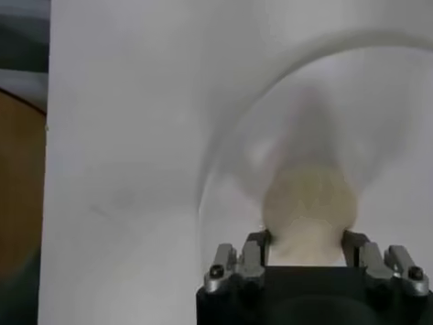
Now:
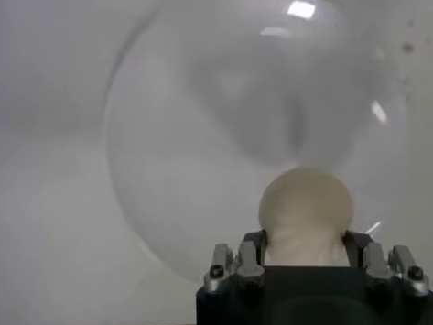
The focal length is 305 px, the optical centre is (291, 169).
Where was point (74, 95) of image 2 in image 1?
[168, 184]
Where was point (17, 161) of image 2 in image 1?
[112, 257]
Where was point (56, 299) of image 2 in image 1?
out of view
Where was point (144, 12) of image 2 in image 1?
[240, 88]
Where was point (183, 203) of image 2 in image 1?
hidden
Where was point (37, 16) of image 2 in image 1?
[136, 104]
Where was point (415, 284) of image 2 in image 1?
on the gripper
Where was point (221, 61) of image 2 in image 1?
[325, 137]
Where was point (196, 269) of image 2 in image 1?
out of view
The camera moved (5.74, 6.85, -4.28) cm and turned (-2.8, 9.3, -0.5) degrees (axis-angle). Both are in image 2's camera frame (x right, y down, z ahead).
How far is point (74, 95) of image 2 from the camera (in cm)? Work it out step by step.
In image 1: (168, 184)
Lens distortion: small
Without the rotation = (168, 184) rotated by (2.8, -9.3, 0.5) degrees = (106, 168)
Shift in y = 168 − 95 = 73 px
Pixels from centre = 168 − 169 = -1 px
Depth = (focal length × move down − pixels from centre × move ahead) ÷ shift = (305 × 6.85 − (-1) × (-4.28)) ÷ 73 = (2089.25 − 4.28) ÷ 73 = 2084.97 ÷ 73 = 28.6 cm
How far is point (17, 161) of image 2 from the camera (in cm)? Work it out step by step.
In image 1: (112, 257)
Lens distortion: small
Without the rotation = (112, 257) rotated by (2.8, -9.3, 0.5) degrees = (40, 249)
Shift in y = 249 − 161 = 88 px
Pixels from centre = 249 − 169 = 80 px
Depth = (focal length × move down − pixels from centre × move ahead) ÷ shift = (305 × 6.85 − 80 × (-4.28)) ÷ 88 = (2089.25 − (-342.4)) ÷ 88 = 2431.65 ÷ 88 = 27.6 cm
